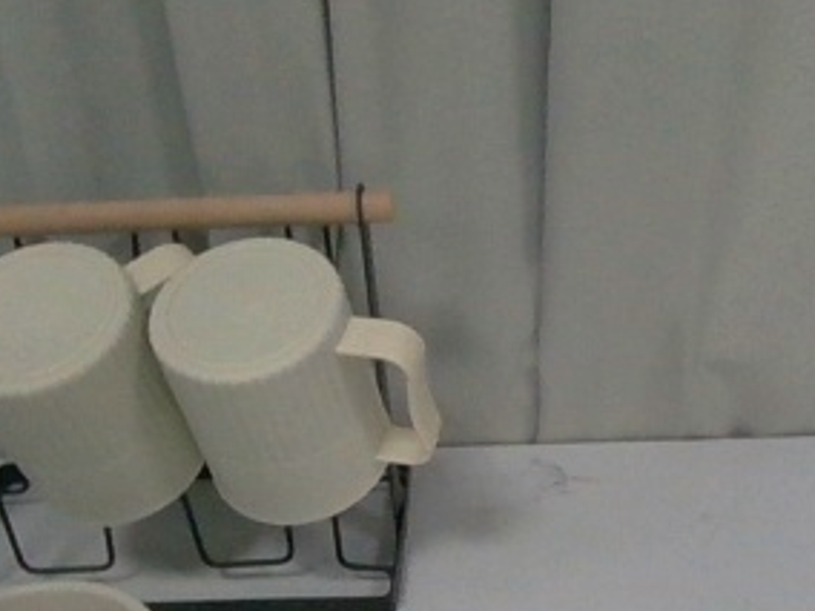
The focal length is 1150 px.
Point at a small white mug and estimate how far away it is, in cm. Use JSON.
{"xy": [262, 345], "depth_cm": 42.4}
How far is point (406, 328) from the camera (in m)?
0.437
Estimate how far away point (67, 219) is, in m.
0.487
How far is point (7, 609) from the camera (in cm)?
40.2
